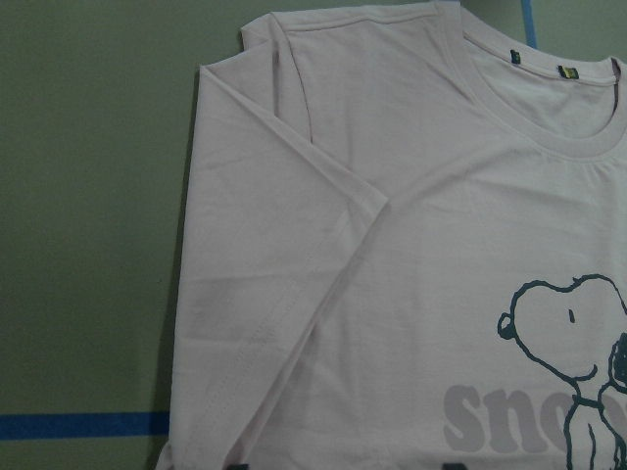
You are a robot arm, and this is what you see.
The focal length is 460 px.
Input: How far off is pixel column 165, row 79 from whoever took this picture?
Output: 25.4 cm
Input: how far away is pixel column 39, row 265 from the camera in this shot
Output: 21.0 cm
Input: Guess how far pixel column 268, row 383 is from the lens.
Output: 22.7 cm
